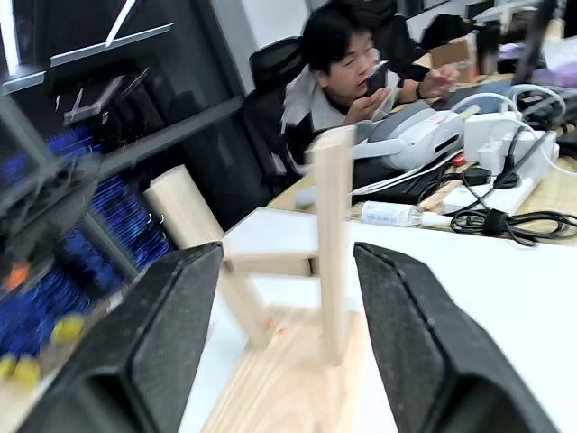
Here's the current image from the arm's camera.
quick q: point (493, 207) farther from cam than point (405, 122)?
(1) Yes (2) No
2
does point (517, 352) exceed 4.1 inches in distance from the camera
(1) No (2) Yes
2
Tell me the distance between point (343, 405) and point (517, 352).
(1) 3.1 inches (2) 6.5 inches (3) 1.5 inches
2
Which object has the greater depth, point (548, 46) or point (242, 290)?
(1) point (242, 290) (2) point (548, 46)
2
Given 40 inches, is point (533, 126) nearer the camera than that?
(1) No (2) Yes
2
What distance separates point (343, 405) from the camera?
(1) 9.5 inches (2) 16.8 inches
1
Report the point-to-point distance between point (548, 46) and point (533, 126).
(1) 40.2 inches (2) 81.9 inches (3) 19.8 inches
3
